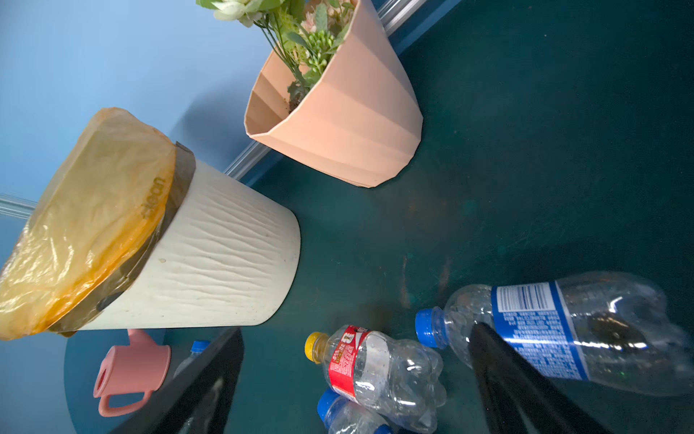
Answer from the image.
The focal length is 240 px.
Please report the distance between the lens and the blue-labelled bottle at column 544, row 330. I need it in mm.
154
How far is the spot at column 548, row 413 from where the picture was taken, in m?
0.054
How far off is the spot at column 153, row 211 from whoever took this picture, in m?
0.271
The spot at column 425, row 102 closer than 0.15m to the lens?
No
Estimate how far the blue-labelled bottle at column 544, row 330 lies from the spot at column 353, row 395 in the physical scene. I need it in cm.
16.6
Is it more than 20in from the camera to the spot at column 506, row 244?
No
